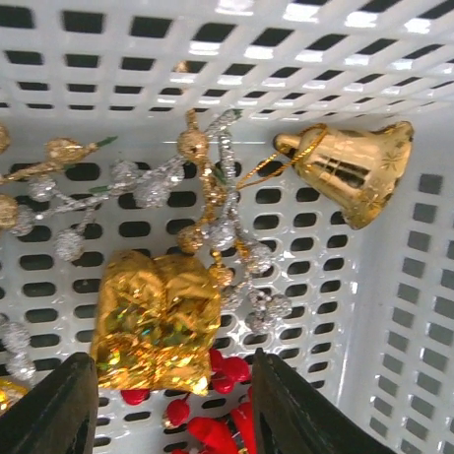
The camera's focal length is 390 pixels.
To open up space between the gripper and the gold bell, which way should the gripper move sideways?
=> left
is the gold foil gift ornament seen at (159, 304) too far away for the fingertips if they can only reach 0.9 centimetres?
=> yes
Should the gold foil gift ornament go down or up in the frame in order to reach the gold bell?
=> up
